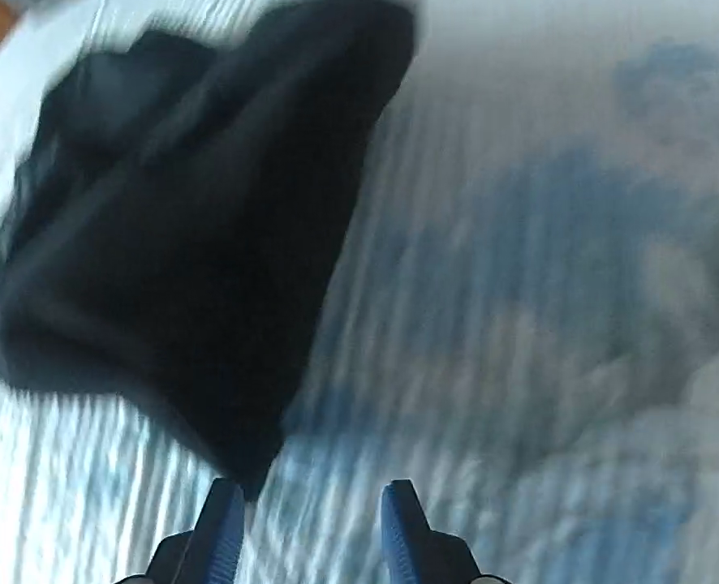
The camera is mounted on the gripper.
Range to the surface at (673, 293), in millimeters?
151 millimeters
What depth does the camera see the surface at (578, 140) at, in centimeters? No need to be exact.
18 centimeters
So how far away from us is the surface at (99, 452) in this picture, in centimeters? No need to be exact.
20 centimeters
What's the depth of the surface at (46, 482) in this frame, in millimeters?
208 millimeters
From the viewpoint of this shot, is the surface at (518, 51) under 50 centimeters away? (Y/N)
Y
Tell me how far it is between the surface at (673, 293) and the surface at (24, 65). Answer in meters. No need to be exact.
0.58 meters
